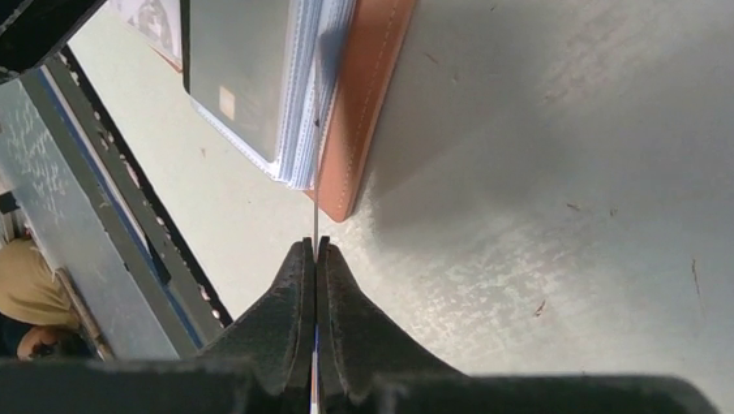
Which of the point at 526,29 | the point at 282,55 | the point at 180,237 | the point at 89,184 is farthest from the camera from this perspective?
the point at 89,184

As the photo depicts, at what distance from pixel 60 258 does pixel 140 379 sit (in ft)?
2.404

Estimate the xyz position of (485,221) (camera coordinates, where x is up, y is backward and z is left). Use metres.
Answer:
(-0.004, -0.150, -0.031)

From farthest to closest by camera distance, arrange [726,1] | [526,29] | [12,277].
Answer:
[12,277] > [526,29] > [726,1]

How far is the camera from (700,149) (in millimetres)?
105

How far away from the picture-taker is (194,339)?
378 millimetres

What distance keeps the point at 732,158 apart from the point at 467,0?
60mm

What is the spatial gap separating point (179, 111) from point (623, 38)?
20.3 cm

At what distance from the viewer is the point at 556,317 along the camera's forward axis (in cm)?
14.7

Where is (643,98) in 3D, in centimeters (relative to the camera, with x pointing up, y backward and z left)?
(2.0, -10.8, -5.1)

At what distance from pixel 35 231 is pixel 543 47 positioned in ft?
2.530

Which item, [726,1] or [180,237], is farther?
[180,237]

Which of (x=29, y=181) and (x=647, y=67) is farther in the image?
(x=29, y=181)

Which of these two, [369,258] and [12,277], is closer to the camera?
[369,258]

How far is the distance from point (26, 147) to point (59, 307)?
1.265ft

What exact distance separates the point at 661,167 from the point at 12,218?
87.5 cm

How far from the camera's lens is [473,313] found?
0.169 m

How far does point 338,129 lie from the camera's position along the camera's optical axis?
17.1 cm

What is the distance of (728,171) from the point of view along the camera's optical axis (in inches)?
4.09

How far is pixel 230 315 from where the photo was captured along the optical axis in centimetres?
32.3

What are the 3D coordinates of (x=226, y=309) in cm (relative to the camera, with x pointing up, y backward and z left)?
(-5.9, -32.4, 8.2)

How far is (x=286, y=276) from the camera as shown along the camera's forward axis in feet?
0.376

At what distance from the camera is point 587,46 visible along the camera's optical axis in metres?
0.111
